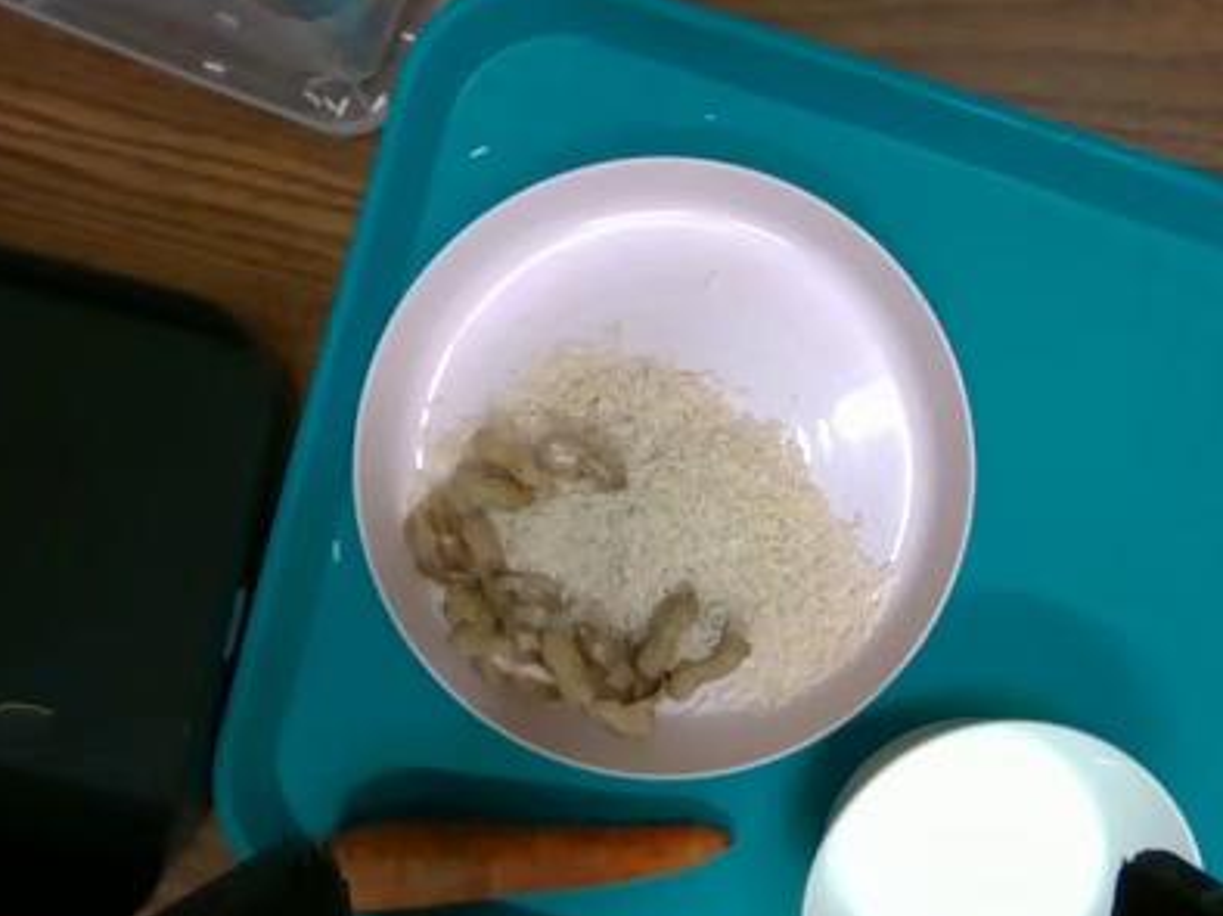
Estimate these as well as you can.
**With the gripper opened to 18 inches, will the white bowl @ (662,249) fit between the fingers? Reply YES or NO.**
YES

